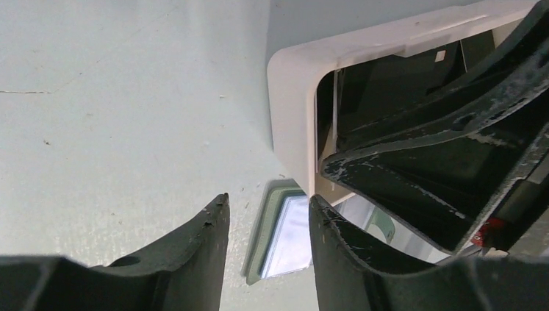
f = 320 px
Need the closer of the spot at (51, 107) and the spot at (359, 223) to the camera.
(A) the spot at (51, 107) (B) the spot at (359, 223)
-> A
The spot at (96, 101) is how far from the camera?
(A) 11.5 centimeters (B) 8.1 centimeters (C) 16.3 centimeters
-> C
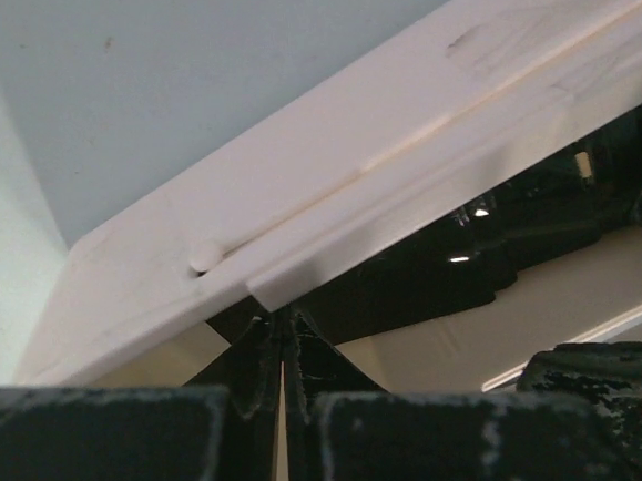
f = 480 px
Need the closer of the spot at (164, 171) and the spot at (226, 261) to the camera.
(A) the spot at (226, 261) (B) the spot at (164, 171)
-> A
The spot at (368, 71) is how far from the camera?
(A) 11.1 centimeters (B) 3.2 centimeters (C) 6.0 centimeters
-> A
